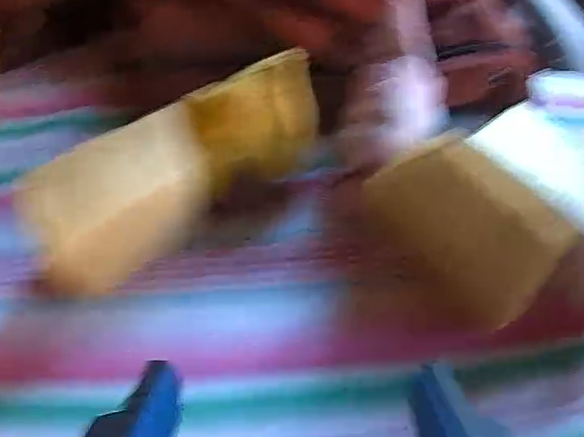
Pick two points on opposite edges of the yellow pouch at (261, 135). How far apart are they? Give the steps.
Real size ≈ 5.4 cm
Edge pixels: (241, 70), (276, 180)
Size in the image = √((276 − 241)² + (180 − 70)²) = 115 px
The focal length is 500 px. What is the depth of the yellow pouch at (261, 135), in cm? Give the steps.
Depth = focal length × real size ÷ size in the image = 500 × 5.4 ÷ 115 = 23.5 cm
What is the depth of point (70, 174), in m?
0.18
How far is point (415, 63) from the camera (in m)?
0.24
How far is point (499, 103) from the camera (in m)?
0.28
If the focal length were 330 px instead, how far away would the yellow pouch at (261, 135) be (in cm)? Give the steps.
Depth = focal length × real size ÷ size in the image = 330 × 5.4 ÷ 115 = 15.5 cm
